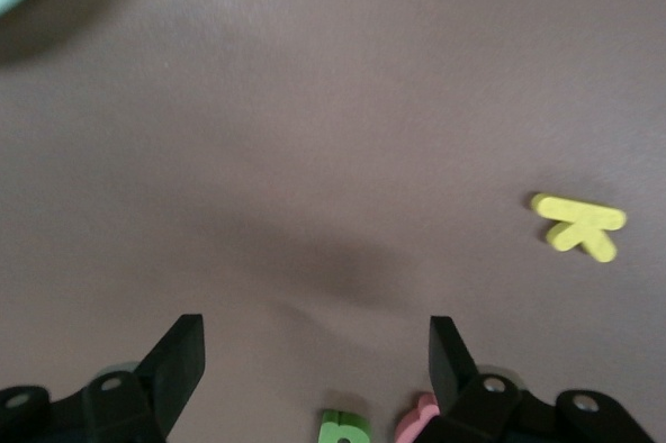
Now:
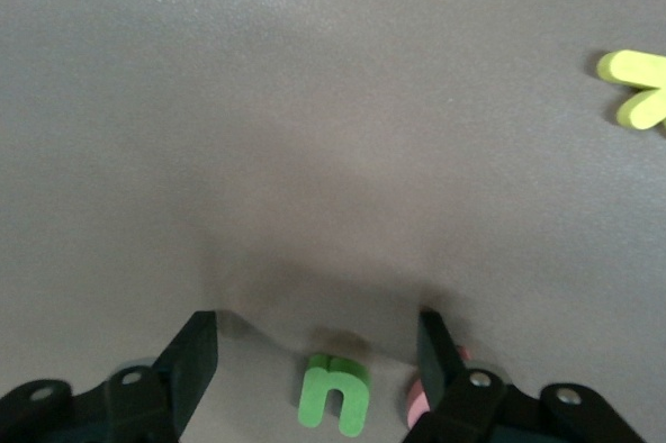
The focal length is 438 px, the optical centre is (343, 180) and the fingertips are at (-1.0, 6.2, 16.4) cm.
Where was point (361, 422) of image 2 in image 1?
out of view
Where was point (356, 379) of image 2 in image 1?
[359, 430]
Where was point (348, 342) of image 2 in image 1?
[353, 401]
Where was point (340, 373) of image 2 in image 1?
[347, 426]
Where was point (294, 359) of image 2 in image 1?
[312, 414]
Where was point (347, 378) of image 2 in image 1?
[353, 429]
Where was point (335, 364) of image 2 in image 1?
[344, 418]
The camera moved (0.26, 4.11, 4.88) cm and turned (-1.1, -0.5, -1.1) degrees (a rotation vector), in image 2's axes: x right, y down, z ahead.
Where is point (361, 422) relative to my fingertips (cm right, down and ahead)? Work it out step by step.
In image 1: out of view, so can't triangulate
Depth by eye ≈ 14.9 cm
Right of the camera = (x − centre x) × depth ÷ focal length = (361 − 343) × 14.9 ÷ 438 = 0.6 cm
Down from the camera = (y − centre y) × depth ÷ focal length = (422 − 180) × 14.9 ÷ 438 = 8.2 cm
From the fingertips = (right, down, depth) − fingertips = (0.6, 8.2, 14.9) − (-1.0, 6.2, 16.4) = (1.6, 2.0, -1.5) cm
Would the fingertips close on that exact spot? no
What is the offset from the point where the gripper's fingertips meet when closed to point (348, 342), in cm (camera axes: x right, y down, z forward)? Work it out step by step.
In image 1: (353, 401)
Lens distortion: small
With the camera's turn undone = (353, 401) rotated by (1.1, 0.5, 1.1) degrees = (353, 391)
Disparity in y = 391 − 342 = 49 px
Pixels from centre = 391 − 180 = 211 px
Depth = (focal length × move down − pixels from centre × move ahead) ÷ disparity = (438 × 4.11 − 211 × 4.88) ÷ 49 = (1800.18 − 1029.68) ÷ 49 = 770.5 ÷ 49 = 15.7 cm
Right of the camera = (x − centre x) × depth ÷ focal length = (348 − 343) × 15.7 ÷ 438 = 0.2 cm
Down from the camera = (y − centre y) × depth ÷ focal length = (342 − 180) × 15.7 ÷ 438 = 5.8 cm
From the fingertips = (right, down, depth) − fingertips = (0.2, 5.8, 15.7) − (-1.0, 6.2, 16.4) = (1.2, -0.4, -0.7) cm
Would the fingertips close on that exact spot? yes
